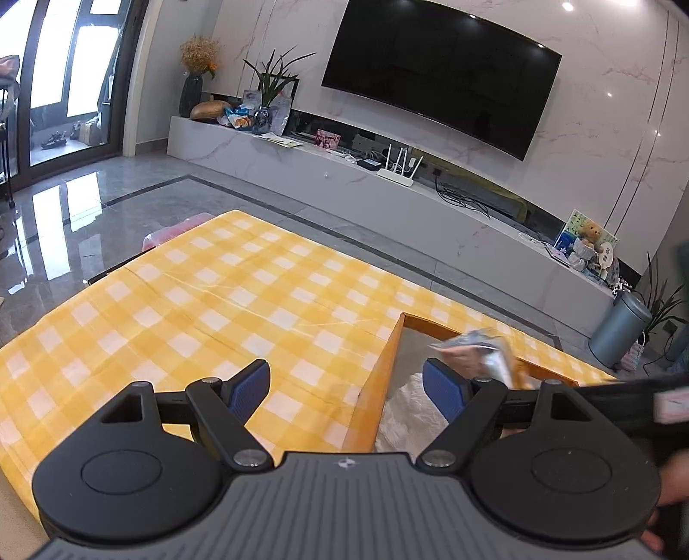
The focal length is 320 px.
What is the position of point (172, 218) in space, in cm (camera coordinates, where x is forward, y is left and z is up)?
(130.9, 81.1, 32.7)

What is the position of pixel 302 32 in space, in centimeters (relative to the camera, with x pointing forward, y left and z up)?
(151.7, 28.4, 159.1)

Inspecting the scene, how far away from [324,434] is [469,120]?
1.660m

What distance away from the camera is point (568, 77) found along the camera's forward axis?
116.0cm

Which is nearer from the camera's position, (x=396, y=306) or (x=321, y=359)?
(x=321, y=359)

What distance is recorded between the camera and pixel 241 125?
1.745 m

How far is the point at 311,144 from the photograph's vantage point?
5.953 feet

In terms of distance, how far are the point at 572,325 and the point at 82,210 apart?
8.965 feet

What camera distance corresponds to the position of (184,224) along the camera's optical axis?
1014 millimetres

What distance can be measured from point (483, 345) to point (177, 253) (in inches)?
17.35

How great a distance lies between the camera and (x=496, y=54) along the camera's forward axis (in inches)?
46.94

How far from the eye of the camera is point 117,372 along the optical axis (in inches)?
10.24

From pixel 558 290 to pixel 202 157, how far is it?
235.2cm

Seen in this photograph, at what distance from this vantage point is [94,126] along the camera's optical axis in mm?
1696

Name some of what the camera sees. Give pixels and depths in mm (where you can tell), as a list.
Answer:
- yellow checked tablecloth (224, 302): 395 mm
- white bag (407, 416)
- box (366, 390)
- wipes pack (474, 351): 196 mm

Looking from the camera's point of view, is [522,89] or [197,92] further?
[197,92]

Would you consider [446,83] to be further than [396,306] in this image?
Yes

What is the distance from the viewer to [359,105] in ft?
5.472
